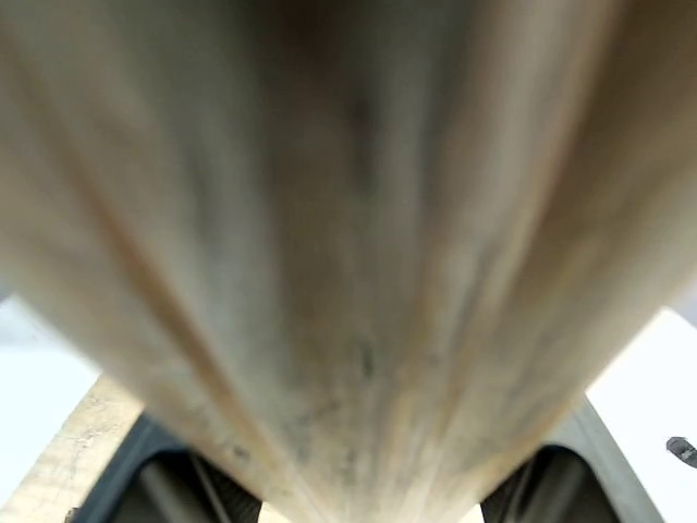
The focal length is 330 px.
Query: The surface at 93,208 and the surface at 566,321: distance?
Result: Around 9.2 cm
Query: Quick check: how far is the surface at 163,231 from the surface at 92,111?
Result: Around 2.6 cm
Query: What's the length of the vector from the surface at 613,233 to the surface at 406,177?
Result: Around 3.7 cm
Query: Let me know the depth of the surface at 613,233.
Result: Around 5.6 cm
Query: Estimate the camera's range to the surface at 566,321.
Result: Around 6.0 cm
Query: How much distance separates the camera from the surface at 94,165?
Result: Around 6.2 cm
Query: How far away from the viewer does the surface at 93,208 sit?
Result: Around 6.4 cm
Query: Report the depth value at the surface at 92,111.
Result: Around 5.9 cm
